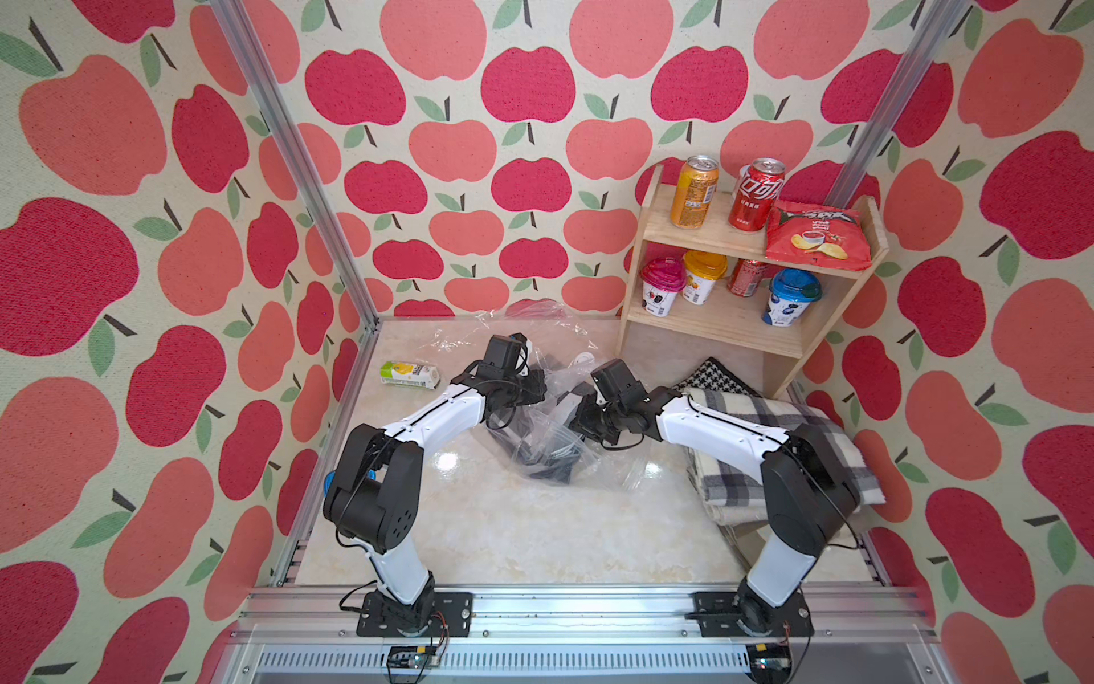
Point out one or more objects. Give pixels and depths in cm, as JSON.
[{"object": "red chips bag", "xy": [844, 240], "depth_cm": 70.1}, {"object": "wooden two-tier shelf", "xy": [770, 290], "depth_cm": 86.5}, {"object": "red can lower shelf", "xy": [745, 277], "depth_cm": 93.0}, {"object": "blue lid cup on shelf", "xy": [792, 289], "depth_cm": 83.8}, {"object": "yellow lid cup", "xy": [702, 269], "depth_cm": 89.5}, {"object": "pink lid cup", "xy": [661, 277], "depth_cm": 86.8}]
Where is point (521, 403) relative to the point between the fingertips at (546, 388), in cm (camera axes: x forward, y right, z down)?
-8.7, -4.9, 2.5
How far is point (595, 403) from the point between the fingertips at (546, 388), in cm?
14.6
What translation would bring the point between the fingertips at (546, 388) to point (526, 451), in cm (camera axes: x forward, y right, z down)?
-8.3, -3.9, 12.1
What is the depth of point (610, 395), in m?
0.735
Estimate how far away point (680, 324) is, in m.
0.935
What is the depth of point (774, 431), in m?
0.518
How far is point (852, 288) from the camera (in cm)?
72.8
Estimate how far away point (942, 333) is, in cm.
71.5
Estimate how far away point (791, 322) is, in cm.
90.8
